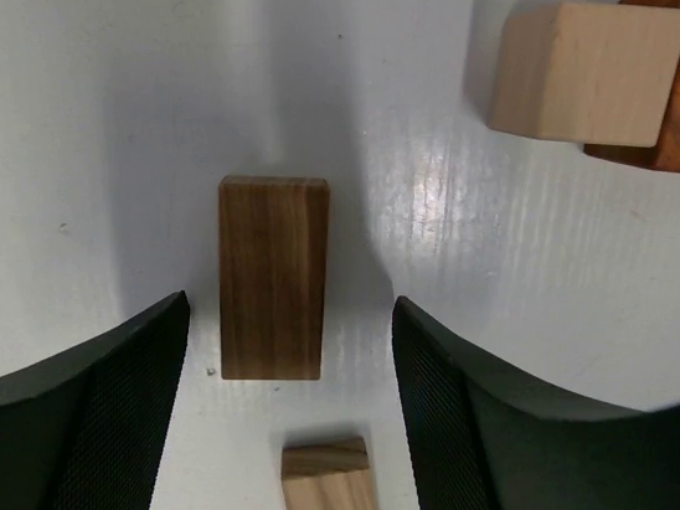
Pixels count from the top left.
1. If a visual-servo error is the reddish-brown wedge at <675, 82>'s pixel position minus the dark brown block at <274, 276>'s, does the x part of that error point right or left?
right
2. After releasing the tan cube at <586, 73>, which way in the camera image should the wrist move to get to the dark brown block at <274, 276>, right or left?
left
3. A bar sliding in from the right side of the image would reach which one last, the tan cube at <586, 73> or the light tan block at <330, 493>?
the light tan block
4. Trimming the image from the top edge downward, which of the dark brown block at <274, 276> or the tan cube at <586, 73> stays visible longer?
the dark brown block
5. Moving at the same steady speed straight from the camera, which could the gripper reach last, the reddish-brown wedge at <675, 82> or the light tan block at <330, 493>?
the light tan block
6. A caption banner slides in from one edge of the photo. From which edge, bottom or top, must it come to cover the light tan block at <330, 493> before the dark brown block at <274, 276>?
bottom
